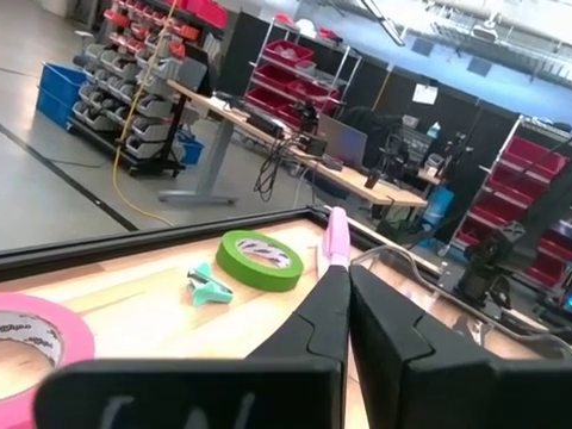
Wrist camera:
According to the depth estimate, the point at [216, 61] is 2.84 meters from the camera.
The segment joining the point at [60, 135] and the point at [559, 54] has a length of 4.94 meters.
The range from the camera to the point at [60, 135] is 3.22 meters.
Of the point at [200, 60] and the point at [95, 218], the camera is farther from the point at [200, 60].
